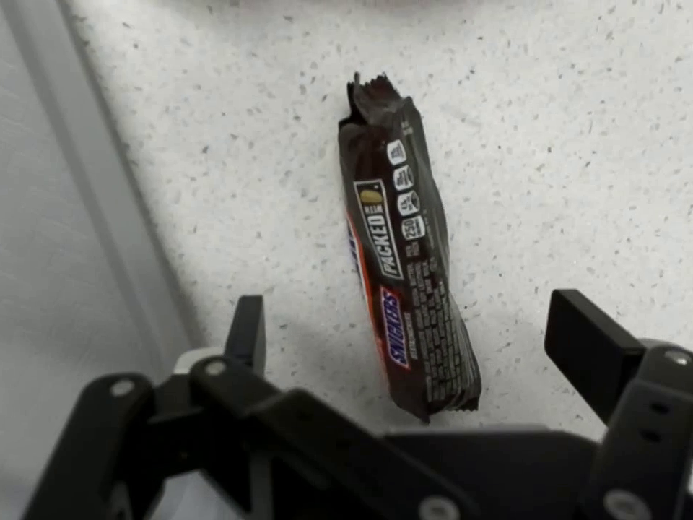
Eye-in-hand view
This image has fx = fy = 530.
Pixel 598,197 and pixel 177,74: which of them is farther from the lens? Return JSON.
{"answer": "pixel 598,197"}
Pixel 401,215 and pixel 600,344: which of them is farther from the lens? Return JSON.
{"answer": "pixel 401,215"}
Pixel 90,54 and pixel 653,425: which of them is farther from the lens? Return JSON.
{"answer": "pixel 90,54"}
